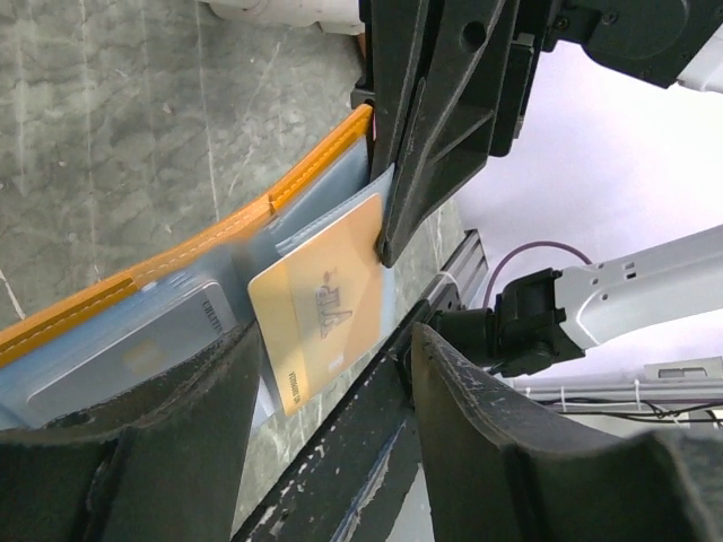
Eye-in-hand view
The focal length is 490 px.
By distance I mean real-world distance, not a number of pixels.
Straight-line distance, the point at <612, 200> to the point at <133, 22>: 0.631 m.
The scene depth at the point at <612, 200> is 0.677 m.
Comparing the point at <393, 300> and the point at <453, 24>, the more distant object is the point at <393, 300>.
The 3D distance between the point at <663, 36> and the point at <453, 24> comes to 0.130 m.
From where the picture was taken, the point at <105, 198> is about 0.225 m away.
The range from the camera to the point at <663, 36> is 0.225 m.
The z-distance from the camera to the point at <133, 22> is 0.255 m.
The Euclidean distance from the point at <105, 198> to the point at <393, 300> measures 0.142 m.
